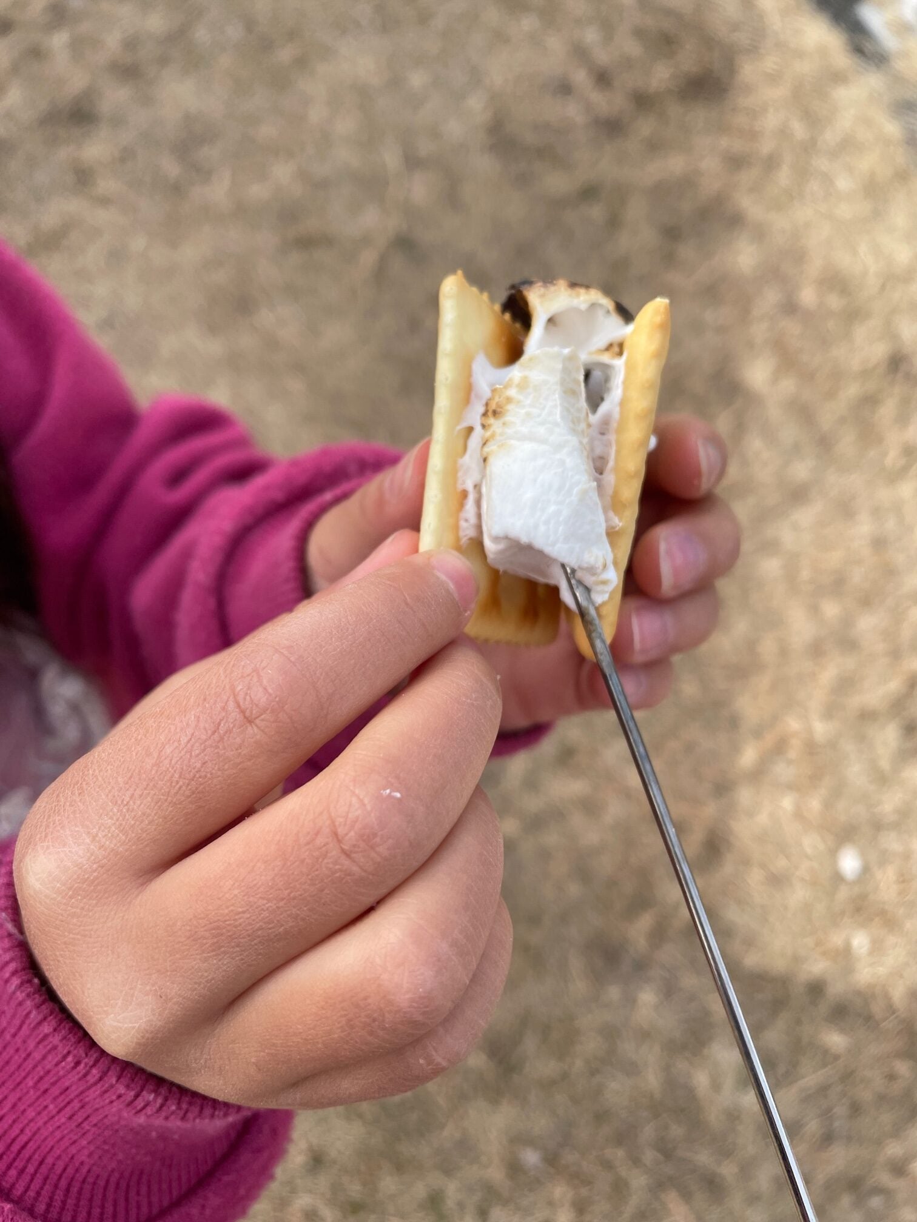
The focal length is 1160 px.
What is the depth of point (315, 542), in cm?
21.1
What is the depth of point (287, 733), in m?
0.141
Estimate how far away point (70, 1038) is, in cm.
14.6
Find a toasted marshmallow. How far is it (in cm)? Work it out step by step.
Position in the image: (548, 439)
Opposite edges: (533, 578), (563, 280)
Size in pixels = √((563 − 533)² + (578 − 280)²) = 300 px
Real size ≈ 4.2 cm
Depth = focal length × real size ÷ size in pixels = 1160 × 4.2 ÷ 300 = 16.2 cm
